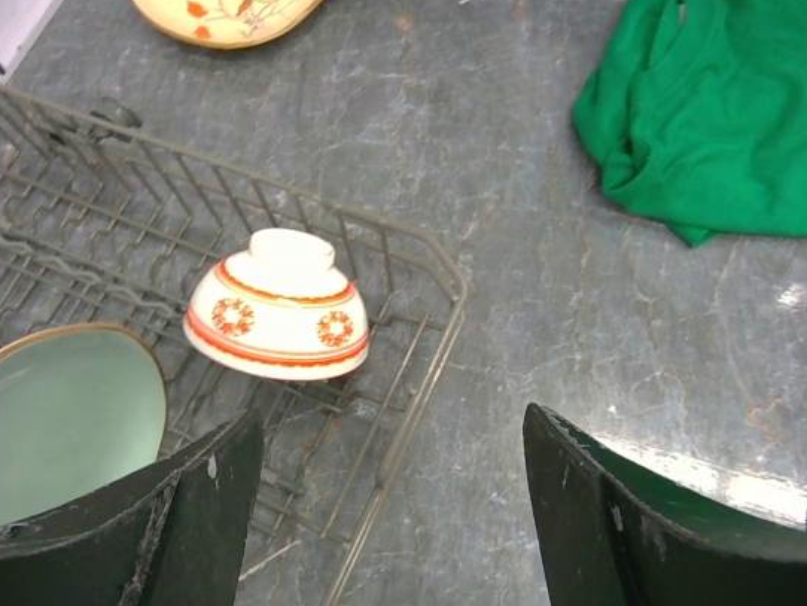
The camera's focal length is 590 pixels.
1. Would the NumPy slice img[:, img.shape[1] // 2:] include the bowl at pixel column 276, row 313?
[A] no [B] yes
[A]
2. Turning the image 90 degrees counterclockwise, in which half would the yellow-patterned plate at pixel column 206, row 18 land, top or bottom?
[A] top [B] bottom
[B]
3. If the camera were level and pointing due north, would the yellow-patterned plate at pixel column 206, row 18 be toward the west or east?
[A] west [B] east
[A]
